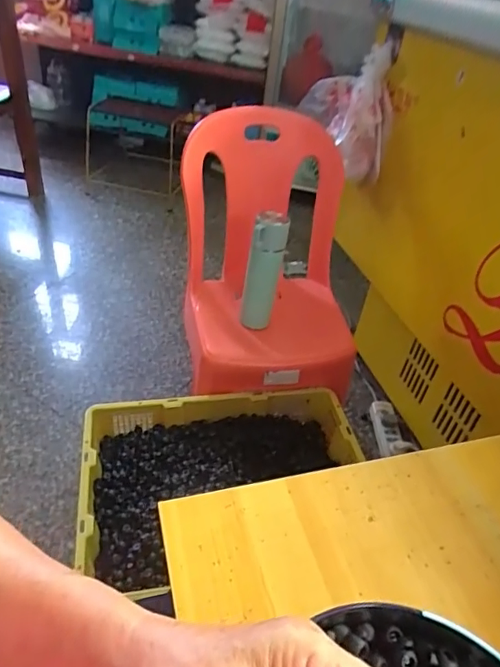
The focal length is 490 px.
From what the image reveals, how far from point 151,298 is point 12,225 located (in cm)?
76.4

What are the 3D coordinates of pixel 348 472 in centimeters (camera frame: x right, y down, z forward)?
(9.6, 13.5, 47.5)

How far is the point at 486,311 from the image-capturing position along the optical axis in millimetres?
811

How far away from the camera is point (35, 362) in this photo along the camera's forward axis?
129.1 centimetres

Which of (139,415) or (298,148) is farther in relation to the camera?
(298,148)

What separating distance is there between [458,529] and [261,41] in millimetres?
1847

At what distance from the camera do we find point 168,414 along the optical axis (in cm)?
91.0

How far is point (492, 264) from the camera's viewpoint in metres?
0.788

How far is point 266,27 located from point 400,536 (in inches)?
71.60

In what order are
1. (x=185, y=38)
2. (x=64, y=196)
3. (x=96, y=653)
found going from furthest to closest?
(x=64, y=196), (x=185, y=38), (x=96, y=653)

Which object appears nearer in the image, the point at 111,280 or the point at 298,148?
the point at 298,148

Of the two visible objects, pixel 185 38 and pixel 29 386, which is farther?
pixel 185 38

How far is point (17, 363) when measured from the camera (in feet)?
4.202

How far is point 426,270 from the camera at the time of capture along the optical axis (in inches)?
50.96

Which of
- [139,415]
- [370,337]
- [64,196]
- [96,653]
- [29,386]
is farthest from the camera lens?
[64,196]

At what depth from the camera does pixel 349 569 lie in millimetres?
412

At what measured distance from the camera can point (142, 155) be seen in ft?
7.198

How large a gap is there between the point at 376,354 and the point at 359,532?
1097 millimetres

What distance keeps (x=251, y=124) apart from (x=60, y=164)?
142.4 cm

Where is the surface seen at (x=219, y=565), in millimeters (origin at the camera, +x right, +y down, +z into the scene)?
(-25, 190, 399)

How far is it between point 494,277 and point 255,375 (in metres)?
0.444

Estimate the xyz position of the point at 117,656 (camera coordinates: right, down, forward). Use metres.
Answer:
(-0.062, 0.151, 0.228)

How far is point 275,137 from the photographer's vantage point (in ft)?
3.338
